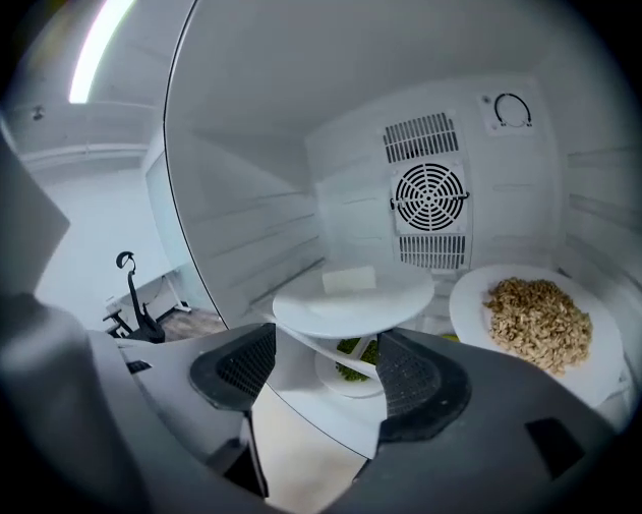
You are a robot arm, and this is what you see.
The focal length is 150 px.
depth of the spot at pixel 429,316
~20.4 cm
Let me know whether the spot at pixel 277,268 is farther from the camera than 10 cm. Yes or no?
Yes
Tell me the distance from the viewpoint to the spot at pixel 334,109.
~14.9 cm
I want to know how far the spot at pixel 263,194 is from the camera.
~18.3 cm
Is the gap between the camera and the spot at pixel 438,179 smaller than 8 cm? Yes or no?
No
